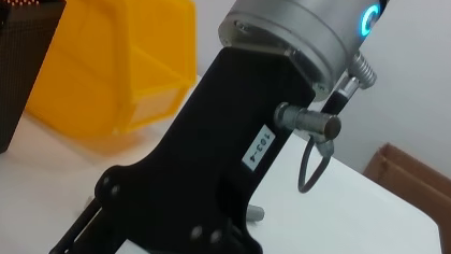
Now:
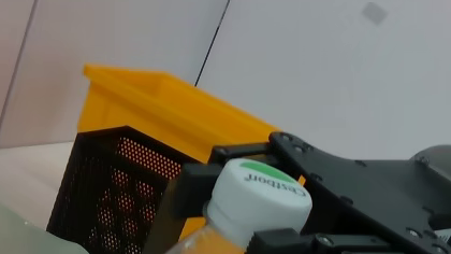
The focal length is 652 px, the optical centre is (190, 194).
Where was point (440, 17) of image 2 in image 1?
out of view
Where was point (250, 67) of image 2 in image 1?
out of view
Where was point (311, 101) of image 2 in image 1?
out of view
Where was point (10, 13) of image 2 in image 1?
out of view
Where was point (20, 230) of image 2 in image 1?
out of view
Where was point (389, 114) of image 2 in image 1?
out of view
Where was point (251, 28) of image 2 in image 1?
out of view
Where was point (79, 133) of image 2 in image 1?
out of view
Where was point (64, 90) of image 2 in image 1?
out of view
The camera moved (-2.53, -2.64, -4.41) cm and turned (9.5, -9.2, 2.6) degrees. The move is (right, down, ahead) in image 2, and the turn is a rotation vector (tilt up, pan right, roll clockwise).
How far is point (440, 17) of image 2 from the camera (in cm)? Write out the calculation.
Same point in image 1: out of view, so can't triangulate
Depth by eye ≈ 85.3 cm
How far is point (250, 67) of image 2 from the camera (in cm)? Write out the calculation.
Same point in image 1: out of view, so can't triangulate
Depth by eye ≈ 96.4 cm
